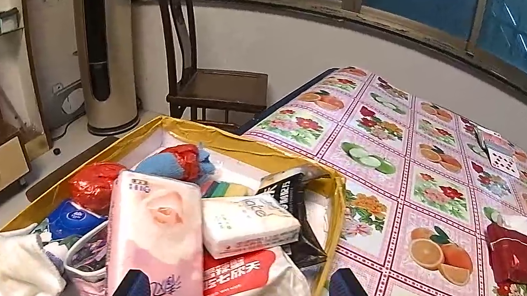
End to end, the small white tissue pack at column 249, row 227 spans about 0.066 metres.
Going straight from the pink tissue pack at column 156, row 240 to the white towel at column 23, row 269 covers 0.100 metres.
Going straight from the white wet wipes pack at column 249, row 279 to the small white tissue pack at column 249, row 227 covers 0.032 metres.
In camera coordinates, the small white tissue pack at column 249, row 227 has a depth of 0.190 metres.
